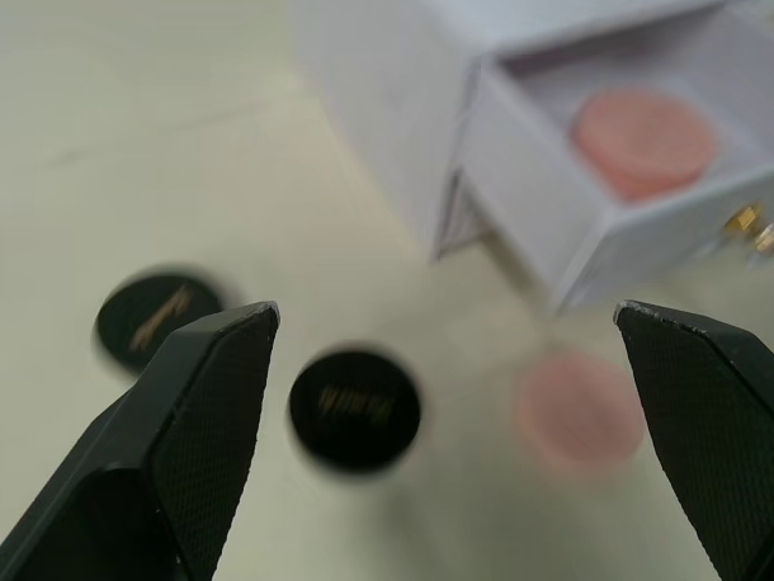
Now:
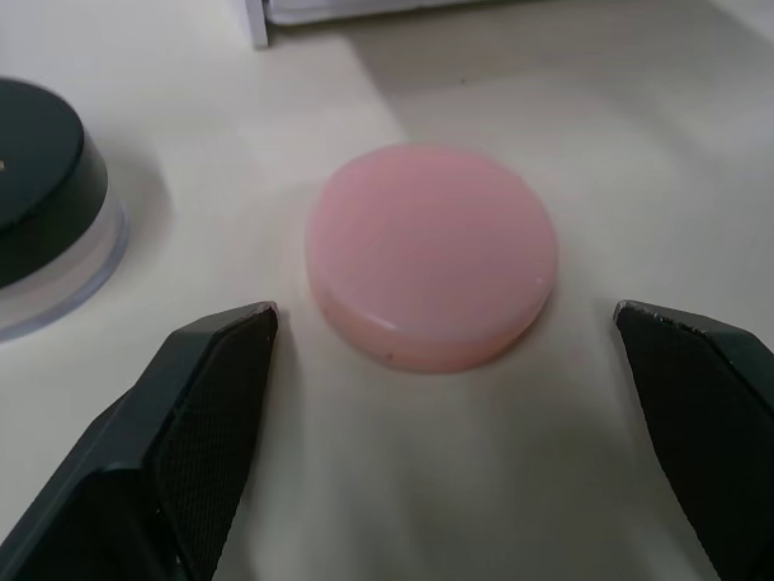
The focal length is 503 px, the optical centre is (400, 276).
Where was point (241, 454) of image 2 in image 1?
on the gripper
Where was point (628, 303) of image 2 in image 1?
on the gripper
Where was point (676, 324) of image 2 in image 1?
on the gripper
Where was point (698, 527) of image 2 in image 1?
on the gripper
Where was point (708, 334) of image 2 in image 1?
on the gripper
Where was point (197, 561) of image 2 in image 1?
on the gripper
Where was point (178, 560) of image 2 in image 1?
on the gripper
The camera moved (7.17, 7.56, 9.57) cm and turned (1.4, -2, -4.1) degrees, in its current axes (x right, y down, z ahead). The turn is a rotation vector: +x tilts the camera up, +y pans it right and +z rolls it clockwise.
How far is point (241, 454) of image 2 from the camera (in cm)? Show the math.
Match in image 1: it moves with the camera, so can't triangulate
Depth by eye ≈ 8.4 cm
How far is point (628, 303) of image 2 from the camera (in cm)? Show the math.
Match in image 1: it moves with the camera, so can't triangulate
Depth by eye ≈ 9.9 cm
